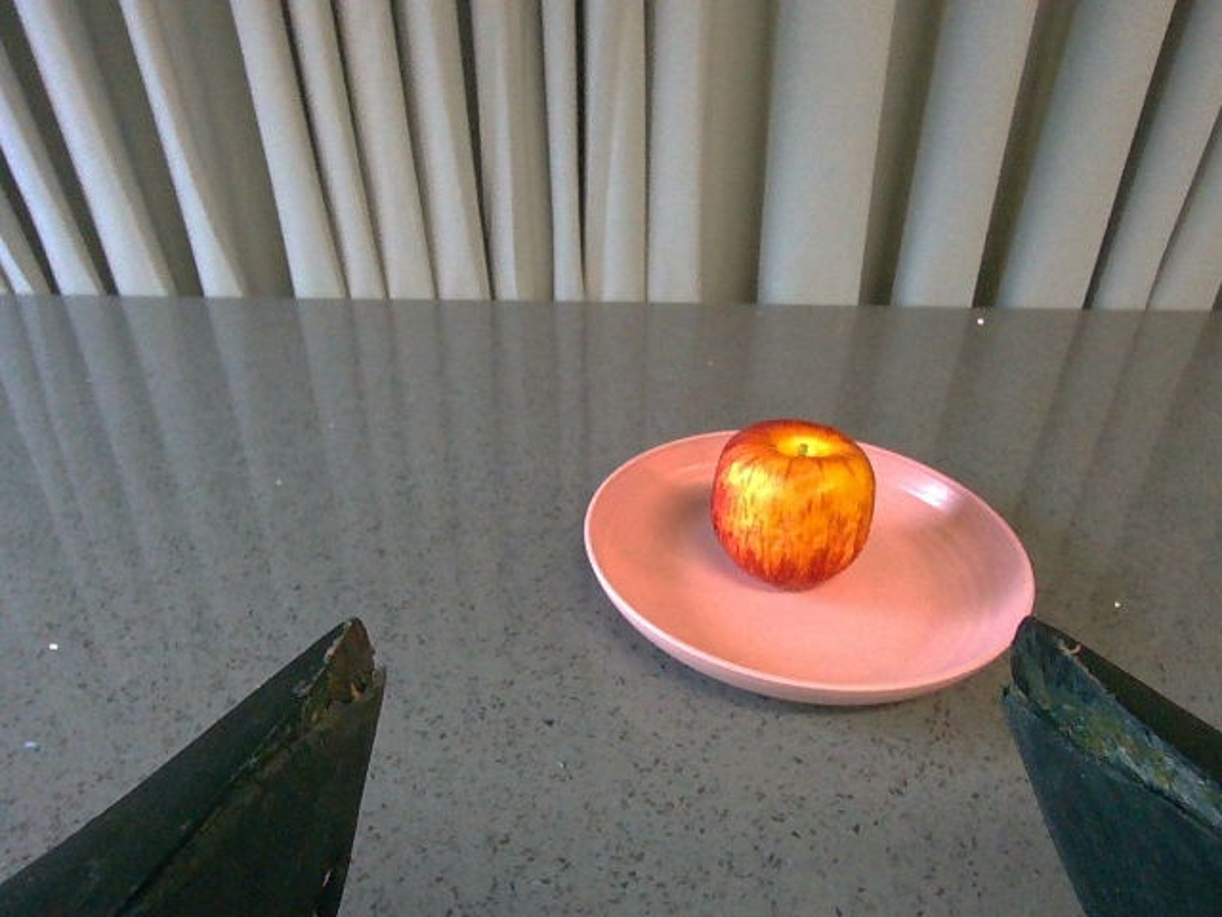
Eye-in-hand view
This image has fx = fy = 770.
For the apple, is its width over 9.9 cm?
A: Yes
B: No
Answer:
B
Please tell me the depth of the apple as seen from the camera.
A: 57 cm
B: 17 cm
C: 9 cm
D: 31 cm
Answer:
D
Estimate the camera's range to the plate.
A: 143 cm
B: 33 cm
C: 69 cm
D: 295 cm
Answer:
B
